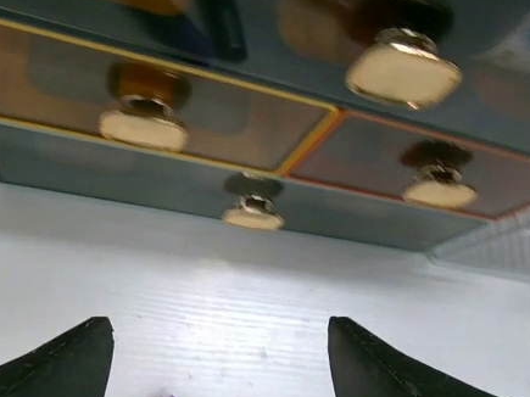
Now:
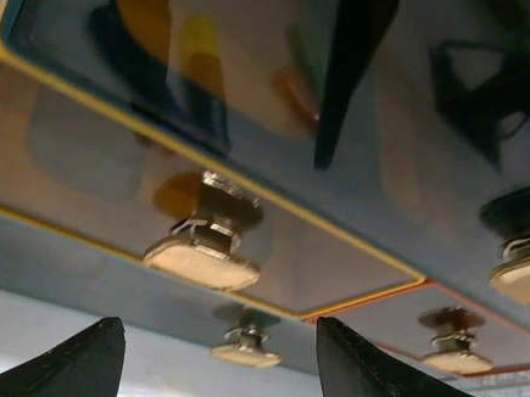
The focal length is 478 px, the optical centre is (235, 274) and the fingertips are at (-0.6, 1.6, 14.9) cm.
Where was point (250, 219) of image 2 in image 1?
[179, 90]
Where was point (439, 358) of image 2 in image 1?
[416, 190]
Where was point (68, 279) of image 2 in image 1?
[111, 178]
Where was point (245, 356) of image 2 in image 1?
[252, 219]
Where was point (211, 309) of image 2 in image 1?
[221, 184]
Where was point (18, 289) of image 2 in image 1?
[78, 191]
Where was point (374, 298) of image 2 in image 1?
[319, 139]
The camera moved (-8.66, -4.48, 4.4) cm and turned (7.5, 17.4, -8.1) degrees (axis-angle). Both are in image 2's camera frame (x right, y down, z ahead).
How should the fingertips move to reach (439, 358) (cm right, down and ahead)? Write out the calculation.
Same point in image 1: (416, 190)
Lens distortion: small
Corrected for the turn = (416, 190) rotated by (-7.5, -17.4, 8.1) degrees = (267, 271)
Shift in x = 267 − 439 = -172 px
Pixels from centre = 267 − 235 = 32 px
Depth = (focal length × move right − pixels from centre × move ahead) ÷ shift = (478 × (-8.66) − 32 × 4.4) ÷ (-172) = (-4139.48 − 140.8) ÷ (-172) = -4280.28 ÷ (-172) = 24.9 cm
Right of the camera = (x − centre x) × depth ÷ focal length = (439 − 235) × 24.9 ÷ 478 = 10.6 cm
Down from the camera = (y − centre y) × depth ÷ focal length = (358 − 274) × 24.9 ÷ 478 = 4.4 cm
From the fingertips = (right, down, depth) − fingertips = (10.6, 4.4, 24.9) − (-0.6, 1.6, 14.9) = (11.2, 2.8, 10.0) cm
Between the fingers? no
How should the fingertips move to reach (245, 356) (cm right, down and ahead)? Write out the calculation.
Same point in image 1: (252, 219)
Lens distortion: small
Corrected for the turn = (252, 219) rotated by (-7.5, -17.4, 8.1) degrees = (108, 274)
Shift in x = 108 − 245 = -137 px
Pixels from centre = 108 − 235 = -127 px
Depth = (focal length × move right − pixels from centre × move ahead) ÷ shift = (478 × (-8.66) − (-127) × 4.4) ÷ (-137) = (-4139.48 − (-558.8)) ÷ (-137) = -3580.68 ÷ (-137) = 26.1 cm
Right of the camera = (x − centre x) × depth ÷ focal length = (245 − 235) × 26.1 ÷ 478 = 0.5 cm
Down from the camera = (y − centre y) × depth ÷ focal length = (356 − 274) × 26.1 ÷ 478 = 4.5 cm
From the fingertips = (right, down, depth) − fingertips = (0.5, 4.5, 26.1) − (-0.6, 1.6, 14.9) = (1.1, 2.9, 11.2) cm
Between the fingers? no
